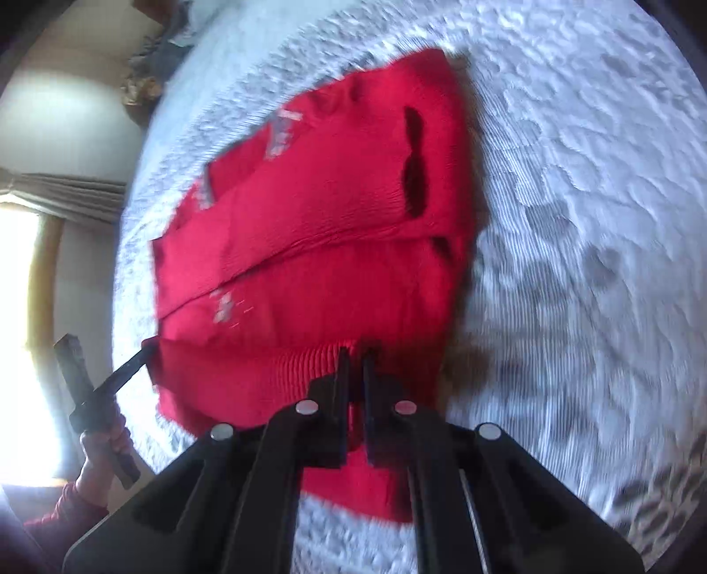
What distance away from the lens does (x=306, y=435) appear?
0.234 feet

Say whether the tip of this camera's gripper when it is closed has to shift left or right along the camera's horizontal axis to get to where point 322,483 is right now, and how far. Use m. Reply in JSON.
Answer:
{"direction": "left", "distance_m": 0.025}

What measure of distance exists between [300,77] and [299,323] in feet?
0.944

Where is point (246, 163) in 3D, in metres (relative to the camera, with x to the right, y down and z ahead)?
(-0.130, -0.153, 0.284)

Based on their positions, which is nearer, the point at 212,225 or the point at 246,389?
the point at 246,389

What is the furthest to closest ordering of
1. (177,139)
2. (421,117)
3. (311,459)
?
1. (177,139)
2. (421,117)
3. (311,459)

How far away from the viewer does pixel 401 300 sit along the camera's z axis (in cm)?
15.1

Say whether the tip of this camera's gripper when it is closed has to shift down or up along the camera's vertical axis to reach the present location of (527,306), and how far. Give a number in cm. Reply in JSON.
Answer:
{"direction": "up", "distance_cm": 2.8}

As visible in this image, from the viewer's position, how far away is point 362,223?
0.169 m

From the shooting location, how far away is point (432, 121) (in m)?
0.140

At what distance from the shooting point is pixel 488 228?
5.22 inches

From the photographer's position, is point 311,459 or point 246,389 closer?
point 311,459

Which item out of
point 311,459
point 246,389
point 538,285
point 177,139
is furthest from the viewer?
point 177,139

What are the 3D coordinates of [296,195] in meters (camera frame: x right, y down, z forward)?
(-0.046, -0.075, 0.203)

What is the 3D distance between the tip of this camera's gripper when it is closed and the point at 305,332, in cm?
7.1

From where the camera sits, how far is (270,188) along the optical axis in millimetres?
227

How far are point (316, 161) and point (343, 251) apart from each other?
0.081 m

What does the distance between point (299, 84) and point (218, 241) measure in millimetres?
210

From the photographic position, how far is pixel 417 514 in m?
0.045

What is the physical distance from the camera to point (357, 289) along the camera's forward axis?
0.170m

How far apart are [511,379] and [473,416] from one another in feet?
0.095

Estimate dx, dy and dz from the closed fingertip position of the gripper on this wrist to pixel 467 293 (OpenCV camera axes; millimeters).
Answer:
(59, -35, 9)

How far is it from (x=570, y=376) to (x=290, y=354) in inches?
6.33

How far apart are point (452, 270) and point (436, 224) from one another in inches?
1.03

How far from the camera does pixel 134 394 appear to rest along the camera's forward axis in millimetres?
460

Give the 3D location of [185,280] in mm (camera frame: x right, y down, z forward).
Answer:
(-224, -14, 313)

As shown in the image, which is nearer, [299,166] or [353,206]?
[353,206]
